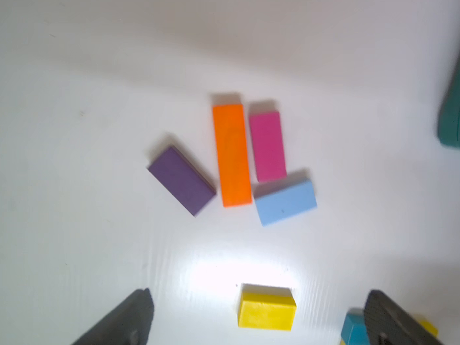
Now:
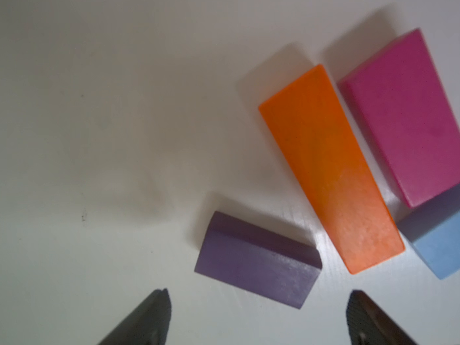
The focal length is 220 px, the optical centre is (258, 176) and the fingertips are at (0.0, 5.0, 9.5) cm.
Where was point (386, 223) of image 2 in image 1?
[246, 186]
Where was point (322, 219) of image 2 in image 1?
[220, 170]
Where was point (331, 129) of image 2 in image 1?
[237, 131]
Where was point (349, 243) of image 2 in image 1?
[228, 189]
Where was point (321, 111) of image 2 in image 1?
[236, 121]
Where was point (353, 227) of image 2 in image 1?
[232, 181]
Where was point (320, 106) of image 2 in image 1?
[236, 119]
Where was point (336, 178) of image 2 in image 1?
[233, 154]
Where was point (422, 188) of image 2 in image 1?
[265, 175]
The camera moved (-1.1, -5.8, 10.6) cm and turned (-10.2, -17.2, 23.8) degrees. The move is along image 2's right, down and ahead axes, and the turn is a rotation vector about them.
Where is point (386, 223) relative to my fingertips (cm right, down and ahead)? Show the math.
Same point in image 1: (246, 186)
Lens distortion: small
Corrected for the turn = (246, 186) rotated by (10.2, 17.2, -23.8) degrees = (309, 137)
Parallax in y = 137 − 223 = -86 px
Pixels from centre = 137 − 176 = -39 px
Depth = (focal length × move down − pixels from centre × move ahead) / parallax = (220 × (-5.8) − (-39) × 10.6) / (-86) = (-1276 − (-413.4)) / (-86) = -862.6 / (-86) = 10.0 cm
Right of the camera ≈ 5.8 cm
Down from the camera ≈ 2.0 cm
Offset = (right, down, depth) − fingertips = (5.8, 2.0, 10.0) − (0.0, 5.0, 9.5) = (5.8, -3.0, 0.5) cm
Between the fingers? no
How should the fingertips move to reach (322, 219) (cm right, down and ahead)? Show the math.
Same point in image 1: (220, 170)
Lens distortion: small
Corrected for the turn = (220, 170) rotated by (10.2, 17.2, -23.8) degrees = (277, 134)
Parallax in y = 134 − 219 = -85 px
Pixels from centre = 134 − 176 = -42 px
Depth = (focal length × move down − pixels from centre × move ahead) / parallax = (220 × (-5.8) − (-42) × 10.6) / (-85) = (-1276 − (-445.2)) / (-85) = -830.8 / (-85) = 9.8 cm
Right of the camera = (x − centre x) × depth / focal length = (322 − 258) × 9.8 / 220 = 2.9 cm
Down from the camera = (y − centre y) × depth / focal length = (219 − 176) × 9.8 / 220 = 1.9 cm
Offset = (right, down, depth) − fingertips = (2.9, 1.9, 9.8) − (0.0, 5.0, 9.5) = (2.9, -3.1, 0.3) cm
Between the fingers? no
